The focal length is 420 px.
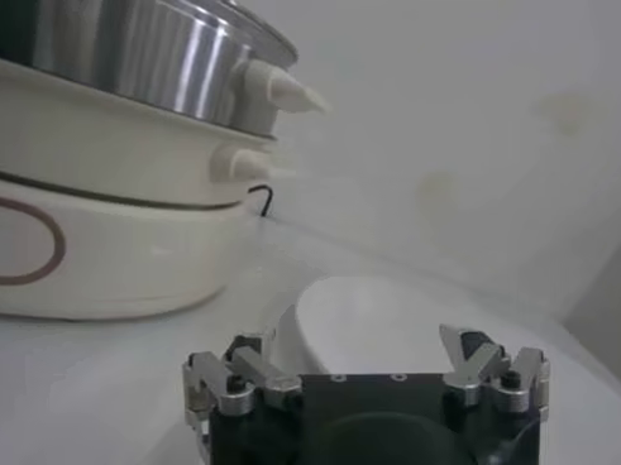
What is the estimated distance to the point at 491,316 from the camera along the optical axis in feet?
1.840

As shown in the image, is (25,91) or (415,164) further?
(415,164)

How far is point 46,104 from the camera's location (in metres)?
0.227

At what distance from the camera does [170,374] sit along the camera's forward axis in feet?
0.870

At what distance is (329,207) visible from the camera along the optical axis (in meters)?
0.696

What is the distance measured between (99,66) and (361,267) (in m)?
0.440

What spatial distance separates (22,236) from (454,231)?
587 mm

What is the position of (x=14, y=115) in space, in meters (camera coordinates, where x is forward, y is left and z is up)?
(0.228, 0.152, 0.060)

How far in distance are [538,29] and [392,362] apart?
0.559m

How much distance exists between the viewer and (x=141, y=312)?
0.297 m

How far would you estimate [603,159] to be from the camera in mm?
626

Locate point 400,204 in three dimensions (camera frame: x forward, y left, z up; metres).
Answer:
(0.680, -0.148, 0.046)

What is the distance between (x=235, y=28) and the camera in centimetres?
26.7

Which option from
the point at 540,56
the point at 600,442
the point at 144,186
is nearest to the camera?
the point at 144,186

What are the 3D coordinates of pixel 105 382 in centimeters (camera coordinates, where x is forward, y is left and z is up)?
(24.3, 11.5, -8.5)

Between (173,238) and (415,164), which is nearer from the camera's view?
(173,238)

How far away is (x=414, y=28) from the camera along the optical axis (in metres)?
0.624

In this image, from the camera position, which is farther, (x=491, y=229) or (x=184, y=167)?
(x=491, y=229)

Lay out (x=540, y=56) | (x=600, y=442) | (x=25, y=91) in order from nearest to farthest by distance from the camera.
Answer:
(x=25, y=91) → (x=600, y=442) → (x=540, y=56)

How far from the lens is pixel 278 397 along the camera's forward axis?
0.144 metres

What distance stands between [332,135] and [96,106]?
474mm

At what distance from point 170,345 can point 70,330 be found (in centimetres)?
6.1

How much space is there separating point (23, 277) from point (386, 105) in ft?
1.774
